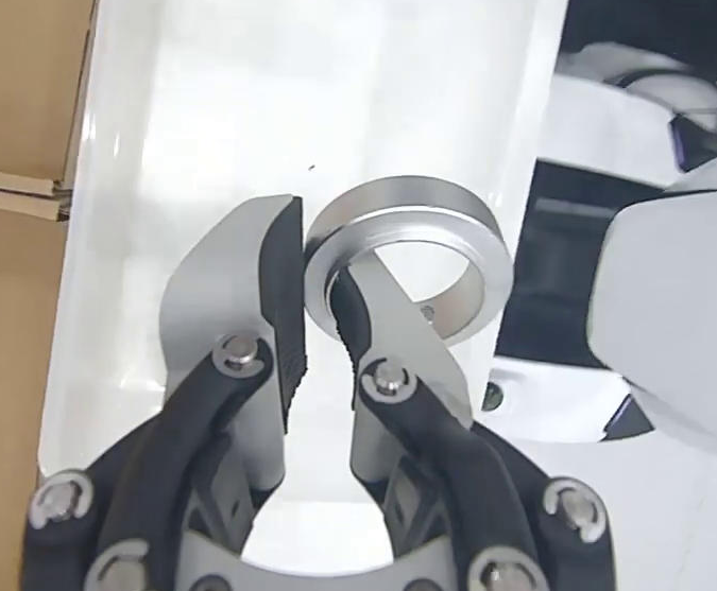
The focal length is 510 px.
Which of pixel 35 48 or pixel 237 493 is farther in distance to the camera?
pixel 35 48

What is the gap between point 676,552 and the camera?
5.001 ft

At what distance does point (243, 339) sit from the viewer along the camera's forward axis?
3.43 inches

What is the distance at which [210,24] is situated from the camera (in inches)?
11.09

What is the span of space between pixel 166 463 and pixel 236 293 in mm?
33

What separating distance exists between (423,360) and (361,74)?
0.269 m

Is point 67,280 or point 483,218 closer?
point 483,218

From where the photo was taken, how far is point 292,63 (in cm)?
30.2

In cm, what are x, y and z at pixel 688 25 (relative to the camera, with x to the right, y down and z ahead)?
(51.2, -41.4, 76.6)

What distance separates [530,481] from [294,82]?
281mm

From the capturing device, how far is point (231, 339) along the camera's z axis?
3.43 inches

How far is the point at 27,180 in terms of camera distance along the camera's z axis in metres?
0.212

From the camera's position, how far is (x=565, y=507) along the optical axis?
8.0 centimetres

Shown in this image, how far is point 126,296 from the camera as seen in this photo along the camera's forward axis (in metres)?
0.298

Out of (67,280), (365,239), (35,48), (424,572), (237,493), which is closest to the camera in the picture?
(424,572)

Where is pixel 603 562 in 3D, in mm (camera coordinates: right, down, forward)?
(34, 37, 75)

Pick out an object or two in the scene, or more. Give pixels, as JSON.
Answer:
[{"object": "silver metal ring", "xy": [408, 259]}]

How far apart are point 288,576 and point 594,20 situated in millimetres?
1090
